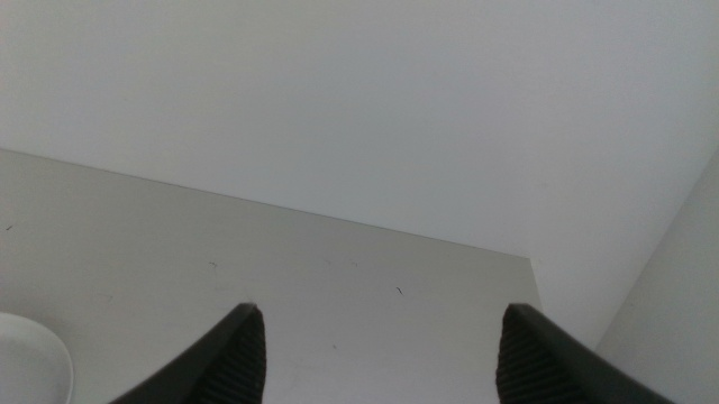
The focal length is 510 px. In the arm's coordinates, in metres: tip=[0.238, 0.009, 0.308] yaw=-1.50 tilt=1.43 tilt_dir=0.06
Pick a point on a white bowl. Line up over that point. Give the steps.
White bowl: at (27, 354)
Spot straight below the gripper: below the picture
Error right in the picture ~ -0.252 m
Error up in the picture ~ 0.217 m
Picture right, in the arm's axes = (cos(yaw), sin(yaw)) = (cos(-1.50), sin(-1.50)) = (0.071, -0.997)
Picture up, in the arm's axes = (-sin(yaw), cos(yaw)) = (0.997, 0.071)
Move = error right * picture right + error up * picture up = -0.252 * (0.071, -0.997) + 0.217 * (0.997, 0.071) = (0.198, 0.267) m
Target = tip + move = (0.238, 0.009) + (0.198, 0.267) = (0.436, 0.276) m
Distance to move = sqrt(0.198**2 + 0.267**2) = 0.332 m
Lined up before the move (within 0.02 m)? 0.332 >= 0.02, so no
